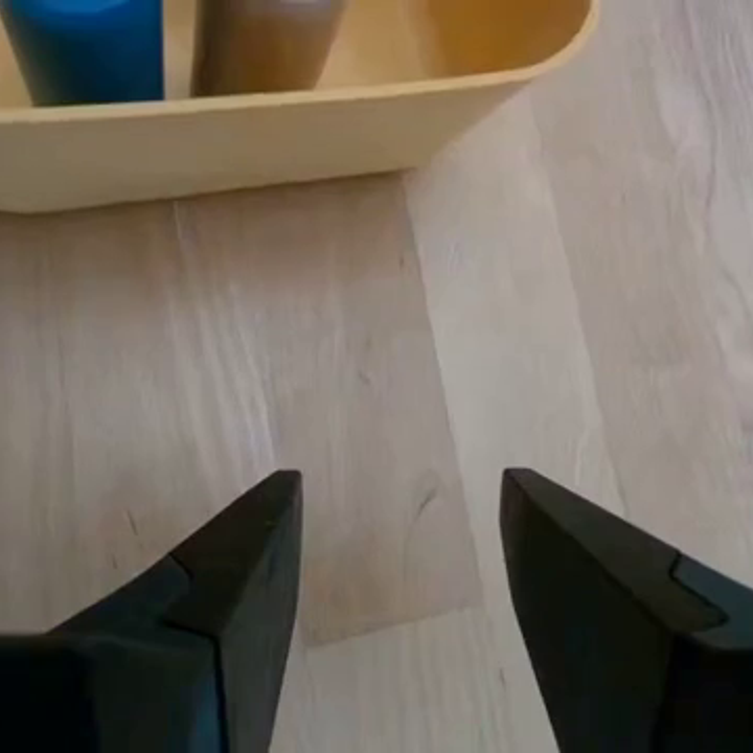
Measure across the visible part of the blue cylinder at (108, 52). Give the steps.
Actual size ≈ 2.6 cm
Endpoints: (17, 52), (162, 52)
Apparent size = 162 − 17 = 145 px
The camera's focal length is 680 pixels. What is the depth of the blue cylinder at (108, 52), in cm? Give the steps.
Distance = focal length × actual size / apparent size = 680 × 2.6 / 145 = 12.2 cm
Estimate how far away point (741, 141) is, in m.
0.223
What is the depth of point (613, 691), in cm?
6.9
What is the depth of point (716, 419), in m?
0.201
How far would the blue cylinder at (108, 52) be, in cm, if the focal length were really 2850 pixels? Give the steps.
Distance = focal length × actual size / apparent size = 2850 × 2.6 / 145 = 51.1 cm
